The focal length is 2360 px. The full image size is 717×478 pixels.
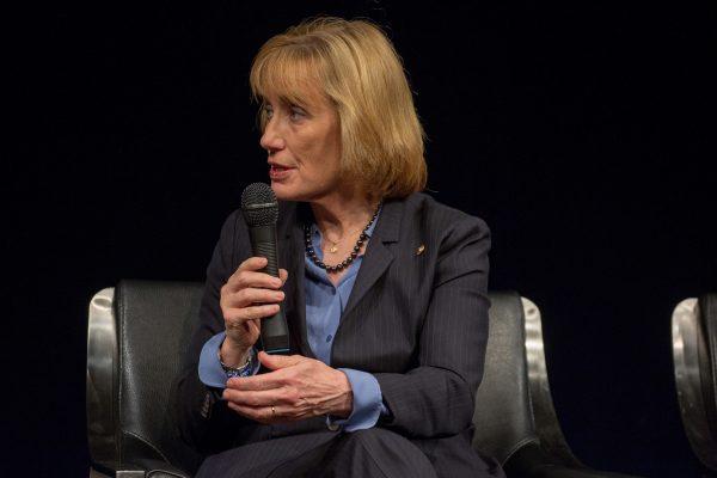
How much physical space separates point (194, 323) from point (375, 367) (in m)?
0.83

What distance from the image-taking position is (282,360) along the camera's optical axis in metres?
3.66

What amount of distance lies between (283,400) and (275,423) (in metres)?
0.15

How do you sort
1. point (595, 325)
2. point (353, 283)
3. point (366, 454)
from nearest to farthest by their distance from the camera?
point (366, 454) → point (353, 283) → point (595, 325)

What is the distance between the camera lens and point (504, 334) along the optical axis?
201 inches

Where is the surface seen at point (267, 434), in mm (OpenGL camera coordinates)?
(-159, -339, -4098)

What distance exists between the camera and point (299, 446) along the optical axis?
12.8ft

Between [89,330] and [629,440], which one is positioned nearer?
[89,330]

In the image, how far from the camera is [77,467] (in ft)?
19.1

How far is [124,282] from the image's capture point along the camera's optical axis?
4.77 meters

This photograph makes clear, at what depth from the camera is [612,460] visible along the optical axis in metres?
6.71

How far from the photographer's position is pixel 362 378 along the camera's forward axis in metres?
3.76

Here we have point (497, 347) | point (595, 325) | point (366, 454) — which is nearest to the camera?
point (366, 454)

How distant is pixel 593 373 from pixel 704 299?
6.20 feet

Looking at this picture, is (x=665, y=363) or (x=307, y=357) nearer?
(x=307, y=357)

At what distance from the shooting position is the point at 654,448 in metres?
6.78

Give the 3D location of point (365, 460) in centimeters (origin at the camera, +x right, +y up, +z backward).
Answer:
(1, -34, -357)

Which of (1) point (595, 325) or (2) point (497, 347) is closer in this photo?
(2) point (497, 347)

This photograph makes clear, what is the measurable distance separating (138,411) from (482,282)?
2.62 feet

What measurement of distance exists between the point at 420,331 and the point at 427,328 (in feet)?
0.29

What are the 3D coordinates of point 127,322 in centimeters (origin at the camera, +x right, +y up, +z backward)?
(-46, -17, -473)

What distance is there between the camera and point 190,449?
470 centimetres

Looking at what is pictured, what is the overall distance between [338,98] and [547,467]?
0.88 metres
